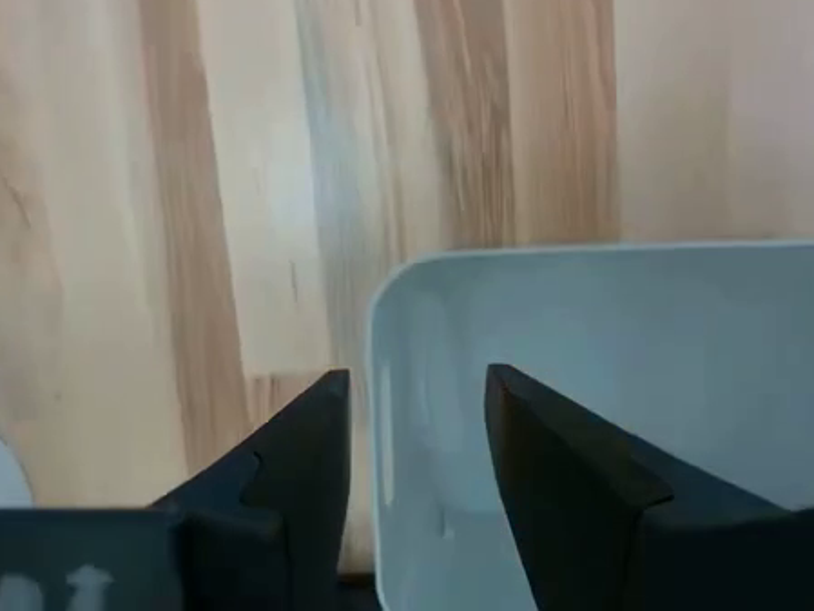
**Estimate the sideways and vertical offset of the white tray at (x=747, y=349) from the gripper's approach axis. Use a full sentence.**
In the gripper's frame, pointing the fingers straight at the white tray at (x=747, y=349) calls for a shift of 0.157 m to the right and 0.055 m down.

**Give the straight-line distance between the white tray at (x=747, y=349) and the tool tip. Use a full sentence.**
The white tray at (x=747, y=349) lies roughly 0.213 m from the fingertips.

